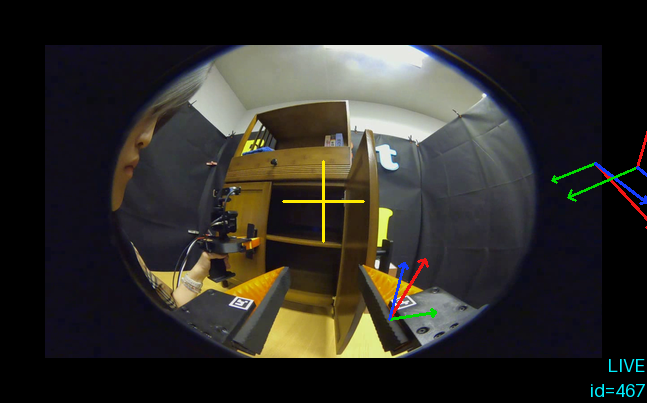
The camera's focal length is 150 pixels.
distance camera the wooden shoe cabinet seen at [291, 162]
The scene depth at the wooden shoe cabinet seen at [291, 162] is 517 mm.
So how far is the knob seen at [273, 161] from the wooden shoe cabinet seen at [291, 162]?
The vector from the knob seen at [273, 161] to the wooden shoe cabinet seen at [291, 162] has a length of 70 mm.
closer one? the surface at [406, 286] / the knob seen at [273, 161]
Out of the surface at [406, 286] and the knob seen at [273, 161], closest to the camera is the surface at [406, 286].
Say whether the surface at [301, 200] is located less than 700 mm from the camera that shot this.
no
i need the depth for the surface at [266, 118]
From the viewpoint of this photo, the surface at [266, 118] is 787 mm away.
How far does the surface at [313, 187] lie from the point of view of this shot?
In camera coordinates, the surface at [313, 187] has a depth of 529 mm.
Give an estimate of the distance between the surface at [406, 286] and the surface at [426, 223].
The vector from the surface at [406, 286] to the surface at [426, 223] has a length of 1061 mm.
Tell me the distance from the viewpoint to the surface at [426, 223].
The distance from the camera to the surface at [426, 223] is 863 mm.
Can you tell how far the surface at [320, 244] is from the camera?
The surface at [320, 244] has a depth from the camera of 455 mm.
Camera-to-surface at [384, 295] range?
The depth of the surface at [384, 295] is 76 mm.
